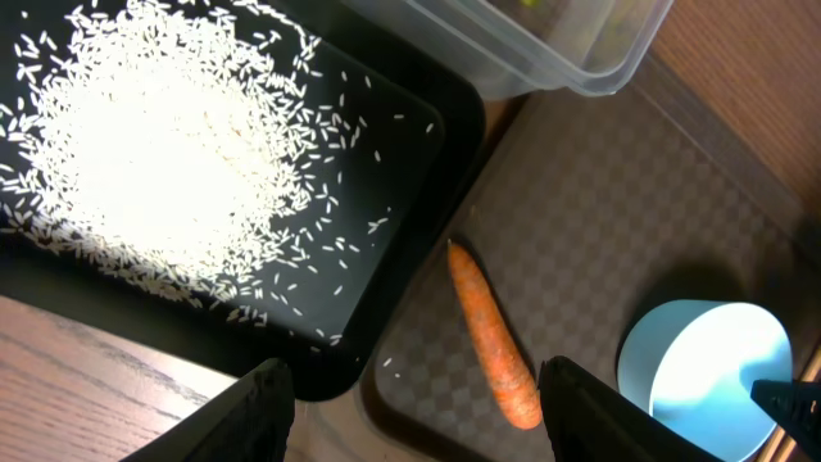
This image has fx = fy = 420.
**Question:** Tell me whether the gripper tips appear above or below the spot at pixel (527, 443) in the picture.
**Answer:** above

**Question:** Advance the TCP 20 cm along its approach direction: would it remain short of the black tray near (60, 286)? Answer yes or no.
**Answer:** no

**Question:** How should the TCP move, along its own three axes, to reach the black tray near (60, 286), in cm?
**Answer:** 17.7 cm to the left, 4.4 cm down and 10.3 cm forward

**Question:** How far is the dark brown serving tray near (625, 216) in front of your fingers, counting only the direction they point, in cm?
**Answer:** 19.8 cm

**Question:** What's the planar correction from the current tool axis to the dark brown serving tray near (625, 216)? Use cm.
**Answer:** 15.0 cm to the right and 4.7 cm down

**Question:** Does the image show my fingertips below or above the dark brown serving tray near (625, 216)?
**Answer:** below

